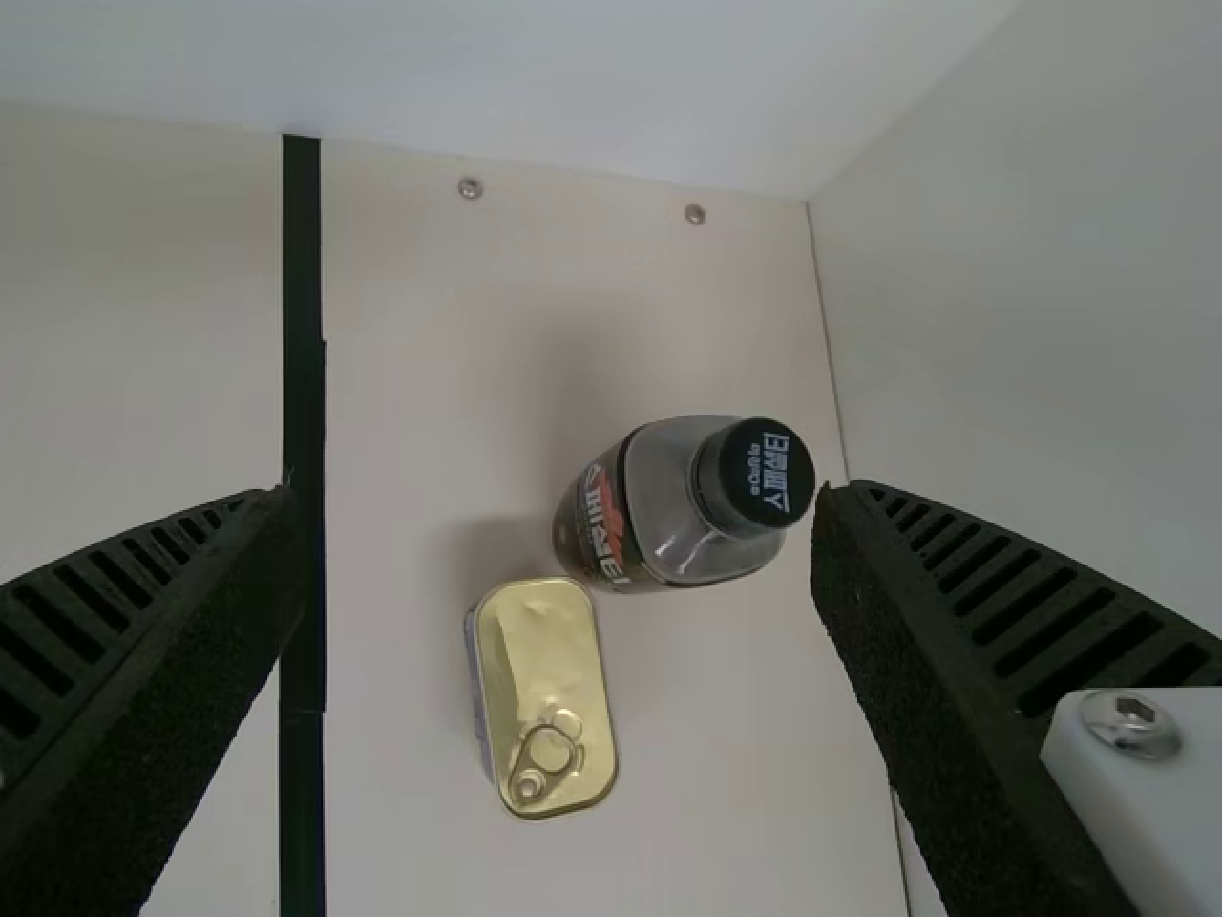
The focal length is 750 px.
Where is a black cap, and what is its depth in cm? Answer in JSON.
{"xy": [753, 482], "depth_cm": 24.8}
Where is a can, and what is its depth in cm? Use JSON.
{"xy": [545, 730], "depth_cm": 32.2}
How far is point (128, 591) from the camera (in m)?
0.086
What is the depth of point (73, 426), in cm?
32.9
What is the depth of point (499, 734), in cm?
31.6
